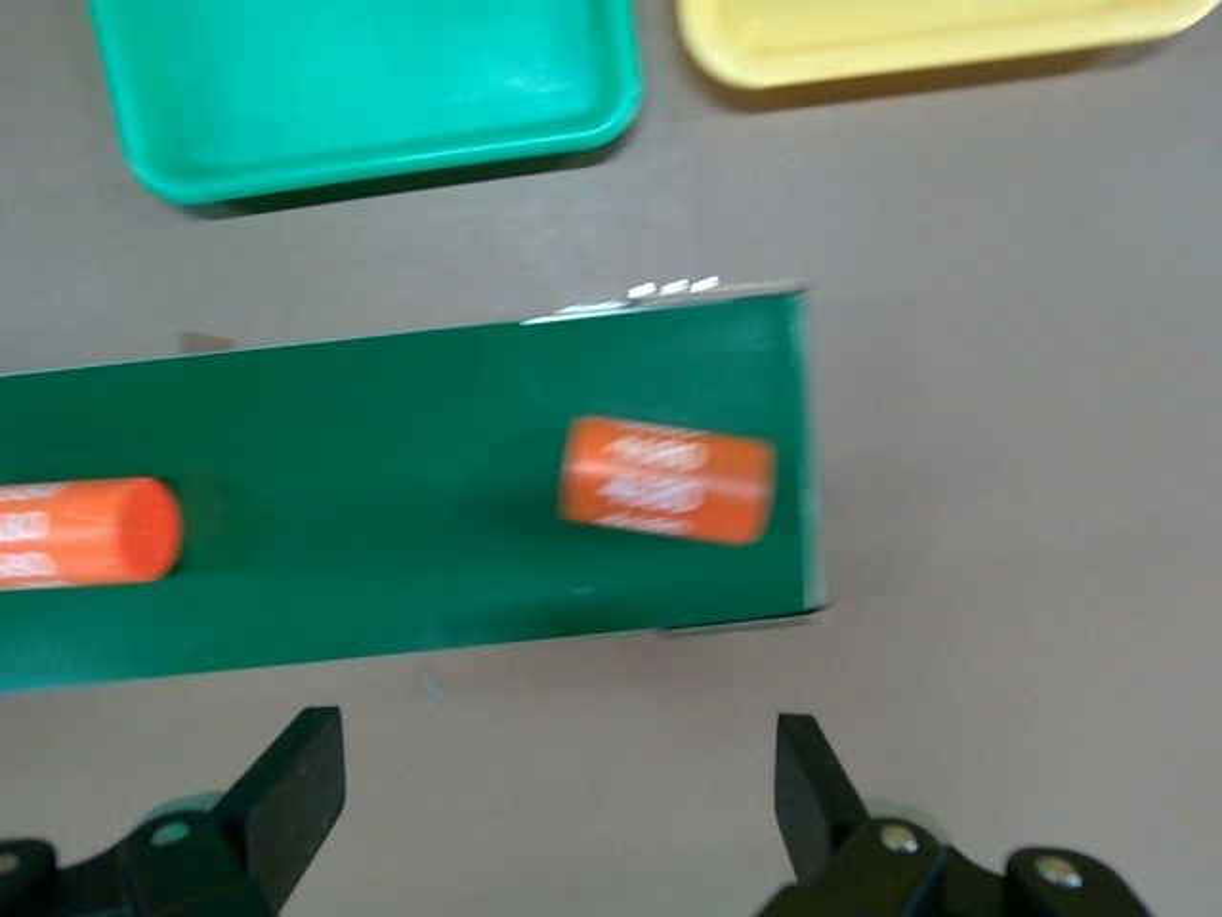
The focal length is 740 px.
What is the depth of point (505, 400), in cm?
33.1
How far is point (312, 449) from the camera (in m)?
0.333
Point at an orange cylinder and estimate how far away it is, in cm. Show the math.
Location: (69, 533)
Endpoints: (88, 482), (93, 585)
Span in the image = √((93 - 88)² + (585 - 482)²) = 103 px
True span ≈ 4.4 cm
Distance from the camera = focal length · true span / span in the image = 740 · 4.4 / 103 = 31.6 cm
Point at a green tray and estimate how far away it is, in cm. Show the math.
Location: (243, 96)
Endpoints: (113, 102), (638, 102)
Span in the image = 638 - 113 = 525 px
True span ≈ 25.4 cm
Distance from the camera = focal length · true span / span in the image = 740 · 25.4 / 525 = 35.8 cm
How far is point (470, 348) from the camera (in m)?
0.327
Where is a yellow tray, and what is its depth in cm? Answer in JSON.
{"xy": [753, 42], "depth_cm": 37.1}
